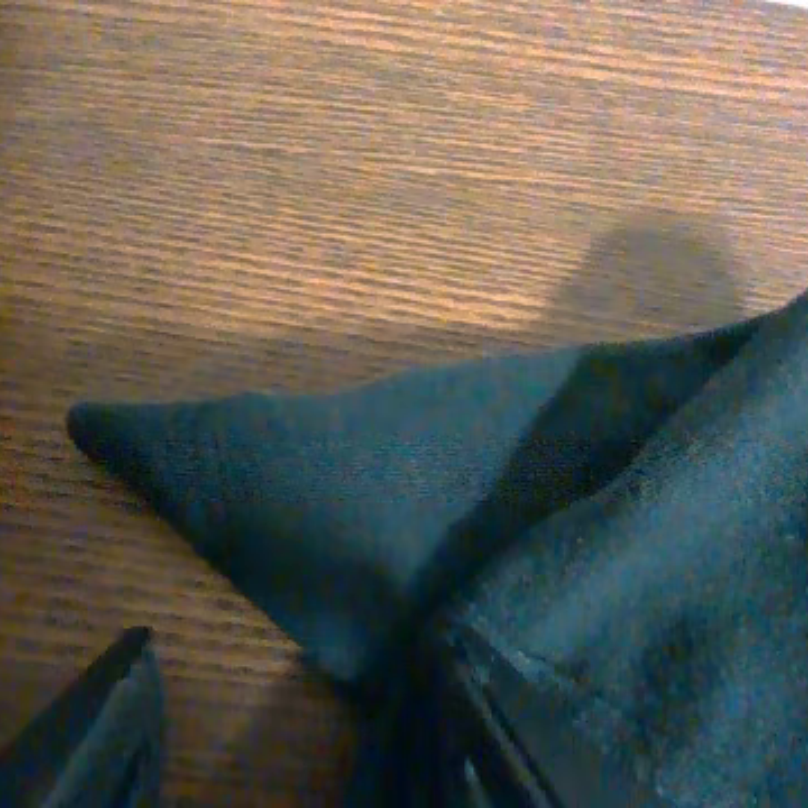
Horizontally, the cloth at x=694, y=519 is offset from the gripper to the right.
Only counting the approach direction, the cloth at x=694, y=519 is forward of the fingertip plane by 1.6cm.
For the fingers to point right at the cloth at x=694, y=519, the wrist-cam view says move up.
